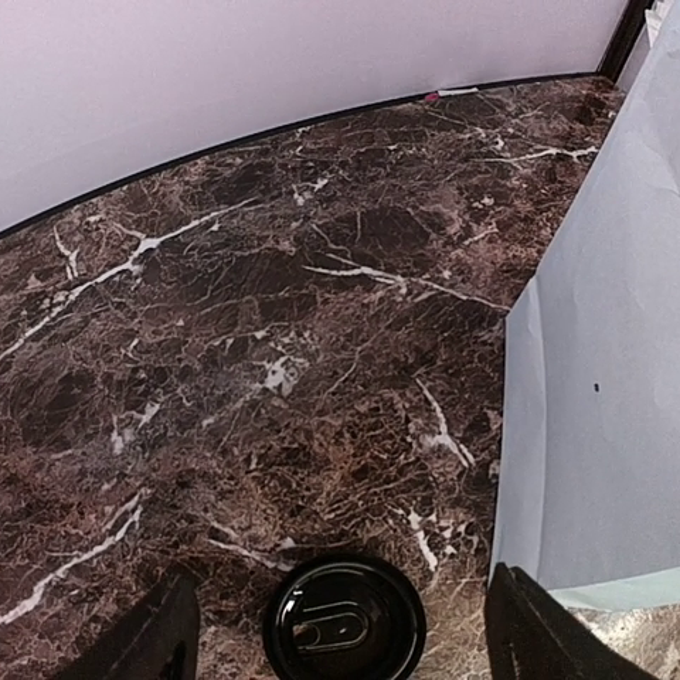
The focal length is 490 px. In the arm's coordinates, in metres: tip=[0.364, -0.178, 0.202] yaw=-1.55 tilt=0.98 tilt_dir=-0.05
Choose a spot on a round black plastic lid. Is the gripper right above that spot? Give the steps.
Round black plastic lid: at (346, 619)
Going straight down, the gripper lands at: (311, 608)
Offset right in the image ≈ 0.020 m
Offset up in the image ≈ -0.007 m
Image right, in the arm's axes = (cos(yaw), sin(yaw)) = (cos(-1.55), sin(-1.55)) = (0.021, -1.000)
Image up, in the arm's axes = (-sin(yaw), cos(yaw)) = (1.000, 0.021)
Move = offset right × image right + offset up × image up = 0.020 × (0.021, -1.000) + (-0.007) × (1.000, 0.021) = (-0.007, -0.020) m
Goal = tip + move = (0.364, -0.178) + (-0.007, -0.020) = (0.357, -0.198) m
Length of the move = √((-0.007)² + (-0.020)²) = 0.021 m
Lined up (within 0.02 m)? 0.021 ≥ 0.02, so no
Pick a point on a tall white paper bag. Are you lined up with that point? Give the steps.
Tall white paper bag: at (648, 488)
Going straight down, the gripper lands at: (311, 608)
Offset right in the image ≈ 0.114 m
Offset up in the image ≈ 0.028 m
Image right, in the arm's axes = (cos(yaw), sin(yaw)) = (cos(-1.55), sin(-1.55)) = (0.021, -1.000)
Image up, in the arm's axes = (-sin(yaw), cos(yaw)) = (1.000, 0.021)
Move = offset right × image right + offset up × image up = 0.114 × (0.021, -1.000) + 0.028 × (1.000, 0.021) = (0.030, -0.113) m
Goal = tip + move = (0.364, -0.178) + (0.030, -0.113) = (0.394, -0.291) m
Length of the move = √(0.030² + (-0.113)²) = 0.117 m
Lined up (within 0.02 m)? 0.117 ≥ 0.02, so no
